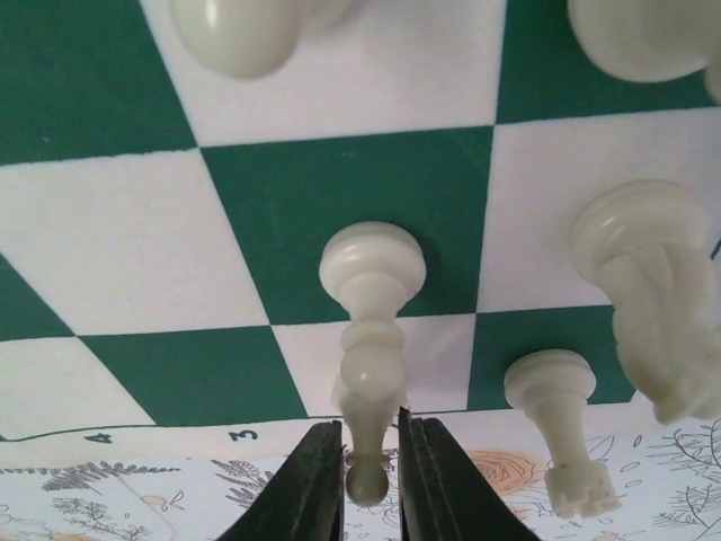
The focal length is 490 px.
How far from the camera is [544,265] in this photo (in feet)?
0.25

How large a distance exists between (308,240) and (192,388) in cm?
5.2

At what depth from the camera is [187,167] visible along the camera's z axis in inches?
2.49

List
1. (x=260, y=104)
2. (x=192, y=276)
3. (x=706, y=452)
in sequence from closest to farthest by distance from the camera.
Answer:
(x=260, y=104), (x=192, y=276), (x=706, y=452)

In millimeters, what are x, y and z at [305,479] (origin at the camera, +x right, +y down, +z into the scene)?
(-8, 30, 69)

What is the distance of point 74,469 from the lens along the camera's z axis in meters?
0.14

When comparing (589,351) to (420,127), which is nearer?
(420,127)

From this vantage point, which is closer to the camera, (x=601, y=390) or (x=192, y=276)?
(x=192, y=276)

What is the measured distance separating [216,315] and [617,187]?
67 millimetres

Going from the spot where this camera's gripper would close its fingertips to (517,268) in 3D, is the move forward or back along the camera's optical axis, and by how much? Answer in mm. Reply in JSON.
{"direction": "back", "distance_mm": 18}

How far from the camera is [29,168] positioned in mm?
63

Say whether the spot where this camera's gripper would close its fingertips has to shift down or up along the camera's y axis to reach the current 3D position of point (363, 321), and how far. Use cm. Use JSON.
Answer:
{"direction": "up", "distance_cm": 2.8}

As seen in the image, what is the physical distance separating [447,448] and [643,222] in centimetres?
4.4

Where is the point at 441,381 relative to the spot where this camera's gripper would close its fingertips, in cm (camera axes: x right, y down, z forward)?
(1.3, -1.1, 0.7)

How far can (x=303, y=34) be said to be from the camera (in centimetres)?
5.1

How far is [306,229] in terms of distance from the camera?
0.07m

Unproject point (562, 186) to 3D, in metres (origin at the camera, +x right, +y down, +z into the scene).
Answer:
(0.028, -0.011, 0.065)

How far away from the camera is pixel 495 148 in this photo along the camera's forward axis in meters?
0.06

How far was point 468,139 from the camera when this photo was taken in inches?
2.37

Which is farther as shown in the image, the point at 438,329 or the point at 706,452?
the point at 706,452

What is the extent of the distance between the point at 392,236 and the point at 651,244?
34 millimetres

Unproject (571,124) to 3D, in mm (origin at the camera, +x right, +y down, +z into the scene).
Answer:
(26, -18, 59)

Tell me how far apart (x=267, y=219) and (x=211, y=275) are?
0.02 m

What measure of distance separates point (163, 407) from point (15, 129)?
2.78 inches

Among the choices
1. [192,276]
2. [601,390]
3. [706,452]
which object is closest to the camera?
[192,276]

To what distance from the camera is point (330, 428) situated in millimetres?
86

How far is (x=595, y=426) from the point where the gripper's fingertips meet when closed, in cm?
6.0
